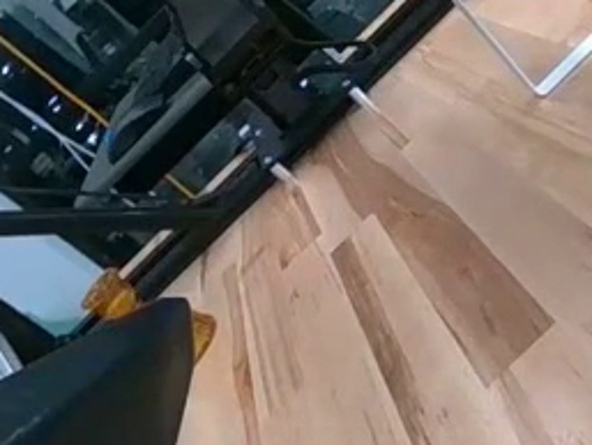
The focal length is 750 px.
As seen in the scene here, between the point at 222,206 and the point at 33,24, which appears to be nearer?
the point at 222,206

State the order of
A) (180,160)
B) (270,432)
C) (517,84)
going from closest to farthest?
(270,432), (517,84), (180,160)

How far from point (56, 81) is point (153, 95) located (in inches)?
98.36

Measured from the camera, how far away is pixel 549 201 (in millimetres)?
393

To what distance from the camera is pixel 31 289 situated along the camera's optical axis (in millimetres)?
3393

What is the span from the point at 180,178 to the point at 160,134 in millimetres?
77

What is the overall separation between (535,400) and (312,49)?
1.956 ft

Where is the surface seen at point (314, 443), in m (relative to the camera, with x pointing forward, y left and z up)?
(0.413, -0.011, -0.120)

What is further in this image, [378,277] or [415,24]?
[415,24]

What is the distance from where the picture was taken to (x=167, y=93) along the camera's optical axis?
1.22 meters

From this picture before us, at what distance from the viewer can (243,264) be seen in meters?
0.69

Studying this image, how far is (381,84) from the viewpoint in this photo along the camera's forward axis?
0.74 m

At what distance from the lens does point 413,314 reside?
0.42m

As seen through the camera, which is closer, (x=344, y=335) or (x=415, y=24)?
(x=344, y=335)

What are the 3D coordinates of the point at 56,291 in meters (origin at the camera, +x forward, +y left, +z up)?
(3.436, 1.032, -0.298)

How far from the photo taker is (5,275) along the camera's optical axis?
3355 millimetres

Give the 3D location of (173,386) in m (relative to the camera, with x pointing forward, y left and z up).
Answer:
(0.102, 0.016, -0.021)

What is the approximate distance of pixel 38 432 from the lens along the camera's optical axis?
0.234 feet

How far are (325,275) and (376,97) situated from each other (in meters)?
0.24

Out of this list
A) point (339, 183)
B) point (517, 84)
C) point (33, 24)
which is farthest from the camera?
point (33, 24)

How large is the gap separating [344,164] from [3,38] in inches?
124.82

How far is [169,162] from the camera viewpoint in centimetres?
115.9

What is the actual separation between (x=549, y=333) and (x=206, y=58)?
1.522 feet
